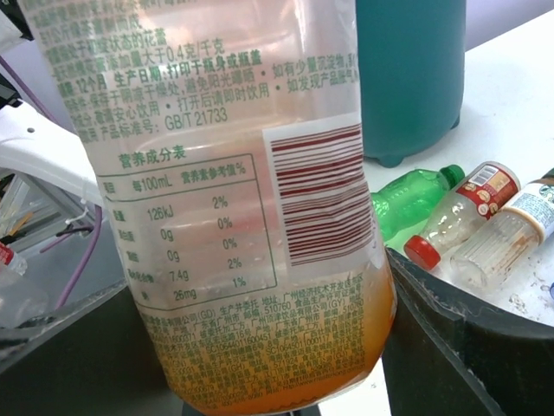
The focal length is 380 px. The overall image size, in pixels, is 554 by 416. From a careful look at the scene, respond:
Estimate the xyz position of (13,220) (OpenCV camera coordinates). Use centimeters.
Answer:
(-62.4, 3.0, 91.2)

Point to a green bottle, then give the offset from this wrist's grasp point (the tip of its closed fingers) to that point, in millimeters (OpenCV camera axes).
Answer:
[410, 204], offset (156, -23, 292)

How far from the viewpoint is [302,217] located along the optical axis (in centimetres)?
7.6

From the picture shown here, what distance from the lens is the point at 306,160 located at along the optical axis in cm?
7.3

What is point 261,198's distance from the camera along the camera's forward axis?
74 millimetres

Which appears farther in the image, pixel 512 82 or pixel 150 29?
pixel 512 82

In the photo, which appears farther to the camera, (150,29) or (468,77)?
(468,77)

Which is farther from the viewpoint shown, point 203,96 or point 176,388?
point 176,388

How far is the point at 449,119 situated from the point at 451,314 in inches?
20.01

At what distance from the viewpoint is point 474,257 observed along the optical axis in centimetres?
36.6

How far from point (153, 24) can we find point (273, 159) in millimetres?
31

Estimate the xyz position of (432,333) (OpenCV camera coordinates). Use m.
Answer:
(0.035, 0.028, 0.082)

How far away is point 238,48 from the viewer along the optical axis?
0.220ft

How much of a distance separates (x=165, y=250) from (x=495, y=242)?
0.379 m

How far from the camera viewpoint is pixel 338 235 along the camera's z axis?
7.8cm

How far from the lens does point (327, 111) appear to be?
71 millimetres

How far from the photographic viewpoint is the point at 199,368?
0.084 meters

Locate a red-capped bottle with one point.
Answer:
(462, 208)

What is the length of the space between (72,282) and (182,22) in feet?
2.243
